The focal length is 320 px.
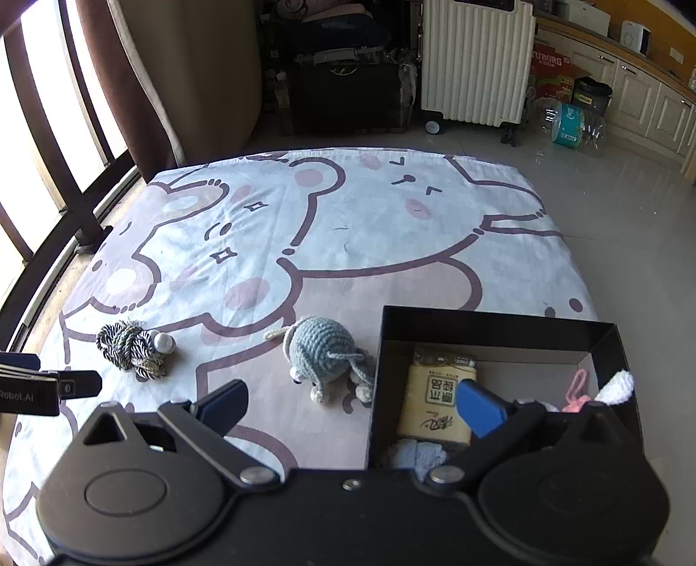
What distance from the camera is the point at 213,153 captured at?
26.66 inches

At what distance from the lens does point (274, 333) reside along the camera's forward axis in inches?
11.12

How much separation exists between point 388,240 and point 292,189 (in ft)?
0.582

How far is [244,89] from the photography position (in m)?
0.786

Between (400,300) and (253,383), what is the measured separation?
15.5 cm

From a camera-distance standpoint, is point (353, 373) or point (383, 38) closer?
point (353, 373)

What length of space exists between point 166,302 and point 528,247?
0.427m

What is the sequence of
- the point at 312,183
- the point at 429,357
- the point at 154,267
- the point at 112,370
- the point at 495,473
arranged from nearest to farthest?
1. the point at 495,473
2. the point at 429,357
3. the point at 112,370
4. the point at 154,267
5. the point at 312,183

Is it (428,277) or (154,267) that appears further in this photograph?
(154,267)

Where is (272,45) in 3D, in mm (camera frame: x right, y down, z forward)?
(-304, -949, 890)

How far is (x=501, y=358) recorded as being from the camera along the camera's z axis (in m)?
0.252

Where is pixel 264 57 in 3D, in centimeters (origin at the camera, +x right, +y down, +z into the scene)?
(-33.9, -91.4, 92.4)

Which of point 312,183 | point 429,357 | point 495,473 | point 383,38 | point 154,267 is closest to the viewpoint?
point 495,473

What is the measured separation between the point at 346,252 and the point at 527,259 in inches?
8.24

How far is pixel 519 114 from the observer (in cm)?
81.7

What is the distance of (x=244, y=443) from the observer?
0.744ft

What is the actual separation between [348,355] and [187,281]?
8.87 inches

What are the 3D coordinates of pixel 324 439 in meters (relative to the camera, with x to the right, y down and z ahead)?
(-0.023, 0.103, 0.229)

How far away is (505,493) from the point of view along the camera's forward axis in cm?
4.7

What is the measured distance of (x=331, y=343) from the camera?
0.227 metres

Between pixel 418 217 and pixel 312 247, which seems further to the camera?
pixel 418 217

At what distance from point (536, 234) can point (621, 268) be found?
1.382 ft

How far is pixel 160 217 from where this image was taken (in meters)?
0.434
